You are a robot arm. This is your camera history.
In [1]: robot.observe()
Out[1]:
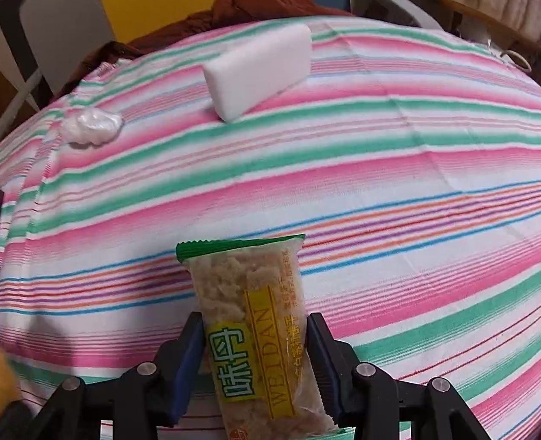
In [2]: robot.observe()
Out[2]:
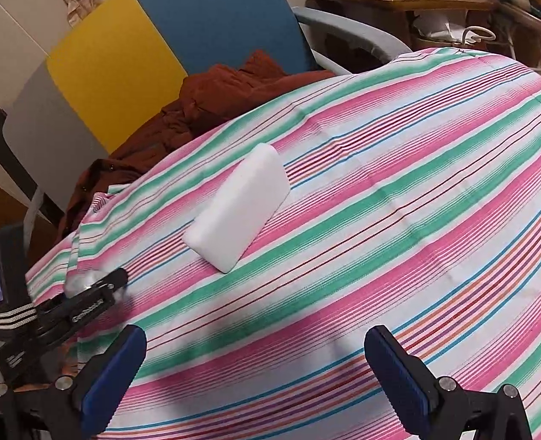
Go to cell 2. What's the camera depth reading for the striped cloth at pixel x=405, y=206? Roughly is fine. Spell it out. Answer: one hundred ninety-two millimetres
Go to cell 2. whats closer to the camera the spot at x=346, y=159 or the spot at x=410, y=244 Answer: the spot at x=410, y=244
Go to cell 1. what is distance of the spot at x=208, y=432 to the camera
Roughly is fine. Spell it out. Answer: one hundred six millimetres
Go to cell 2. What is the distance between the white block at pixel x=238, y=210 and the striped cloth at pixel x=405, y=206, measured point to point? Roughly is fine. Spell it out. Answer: one hundred thirty-one millimetres
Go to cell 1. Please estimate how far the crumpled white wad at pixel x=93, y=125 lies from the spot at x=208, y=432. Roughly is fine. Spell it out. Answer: two hundred sixty millimetres
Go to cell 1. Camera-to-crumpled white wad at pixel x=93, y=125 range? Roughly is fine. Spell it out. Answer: one hundred ninety-four millimetres
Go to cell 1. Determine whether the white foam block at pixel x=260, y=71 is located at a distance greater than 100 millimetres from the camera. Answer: yes
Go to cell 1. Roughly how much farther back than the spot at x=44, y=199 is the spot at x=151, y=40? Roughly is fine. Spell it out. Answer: three hundred seventy-four millimetres
